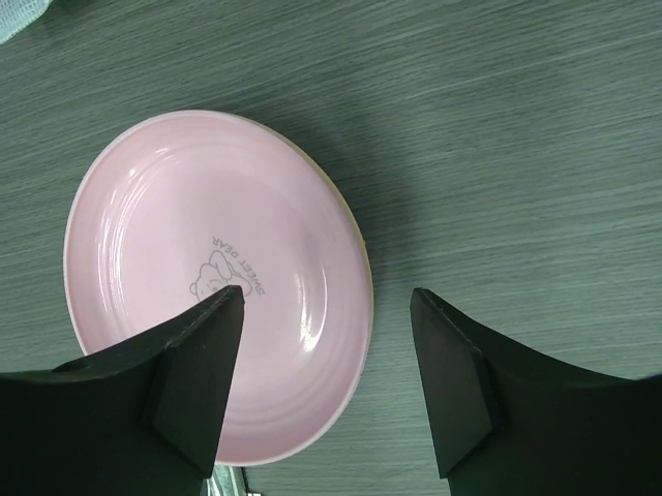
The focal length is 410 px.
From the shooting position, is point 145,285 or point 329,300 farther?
point 145,285

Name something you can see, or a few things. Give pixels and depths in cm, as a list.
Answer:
- pink plate (207, 269): 24.7 cm
- table (497, 125): 21.3 cm

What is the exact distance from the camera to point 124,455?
6.8 centimetres

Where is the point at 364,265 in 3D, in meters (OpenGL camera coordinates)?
(0.015, -0.008, -0.194)

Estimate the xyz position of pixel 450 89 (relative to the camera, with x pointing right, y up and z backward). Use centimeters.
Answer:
(6.3, 8.5, -21.6)

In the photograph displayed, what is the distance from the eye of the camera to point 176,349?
8.7cm

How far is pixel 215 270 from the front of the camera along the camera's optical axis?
24.6 centimetres

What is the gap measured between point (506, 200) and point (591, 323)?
0.081m

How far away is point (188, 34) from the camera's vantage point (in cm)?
24.6

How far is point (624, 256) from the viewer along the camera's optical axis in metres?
0.208

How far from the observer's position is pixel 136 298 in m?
0.260

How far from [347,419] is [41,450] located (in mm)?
229

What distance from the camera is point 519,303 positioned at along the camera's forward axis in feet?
0.734

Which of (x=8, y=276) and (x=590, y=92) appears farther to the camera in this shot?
(x=8, y=276)

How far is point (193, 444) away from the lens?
3.84 inches

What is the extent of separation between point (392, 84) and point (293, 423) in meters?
0.195

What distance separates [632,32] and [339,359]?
0.216 metres

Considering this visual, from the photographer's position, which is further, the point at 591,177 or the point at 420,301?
the point at 591,177
